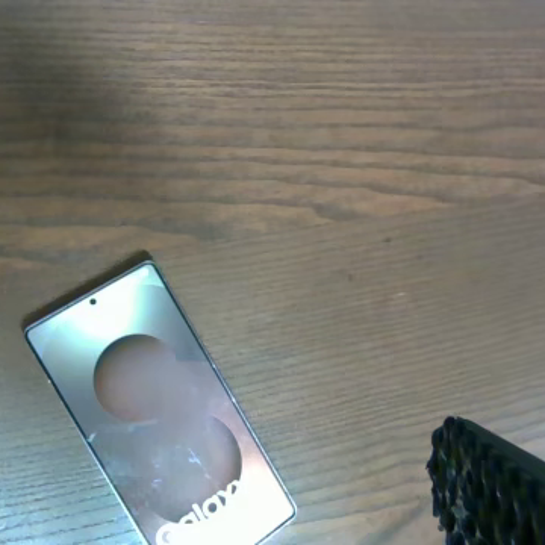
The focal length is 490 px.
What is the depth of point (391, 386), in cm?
30.5
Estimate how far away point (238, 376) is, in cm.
28.0
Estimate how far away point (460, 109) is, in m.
0.351
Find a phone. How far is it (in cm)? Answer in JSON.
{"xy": [130, 370], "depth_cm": 25.6}
